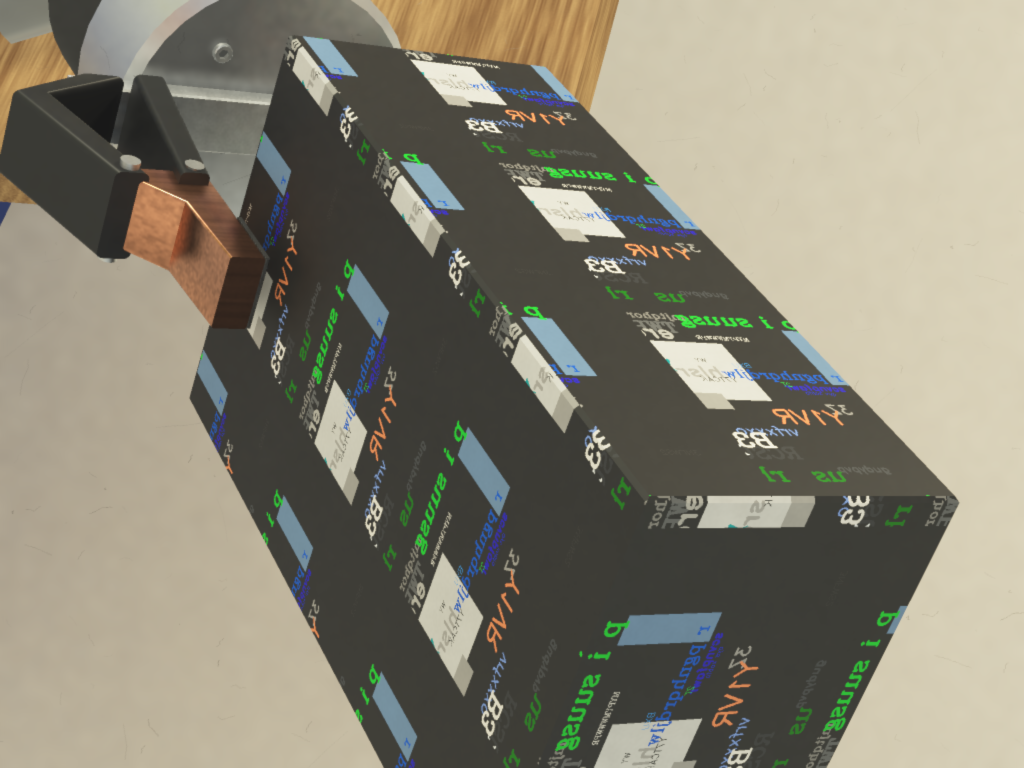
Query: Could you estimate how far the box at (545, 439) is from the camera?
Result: 34.3 centimeters
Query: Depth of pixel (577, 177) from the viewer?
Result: 41.9 centimeters
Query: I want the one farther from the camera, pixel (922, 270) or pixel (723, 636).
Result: pixel (922, 270)
